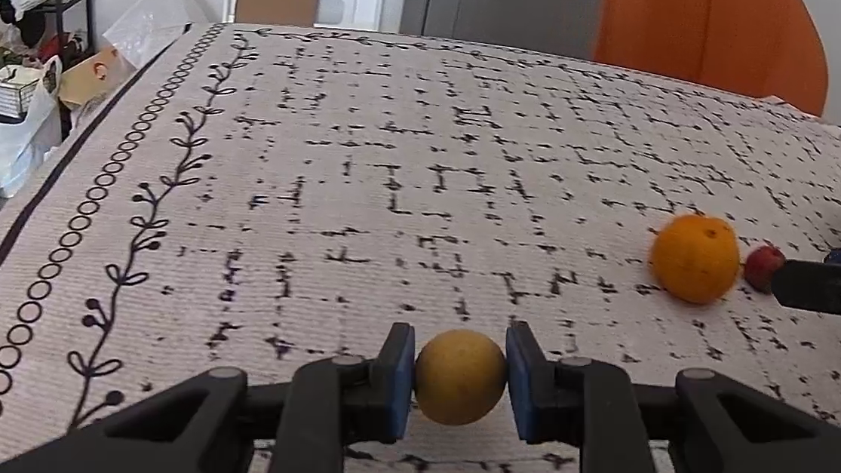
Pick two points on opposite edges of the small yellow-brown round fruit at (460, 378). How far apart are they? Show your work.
Real span ~ 2.4 cm
Edges: (458, 425), (463, 329)
Apparent span = sqrt((463 - 458)**2 + (425 - 329)**2) = 96 px
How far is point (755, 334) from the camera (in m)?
0.234
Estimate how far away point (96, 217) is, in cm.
20.5
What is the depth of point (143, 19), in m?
1.293
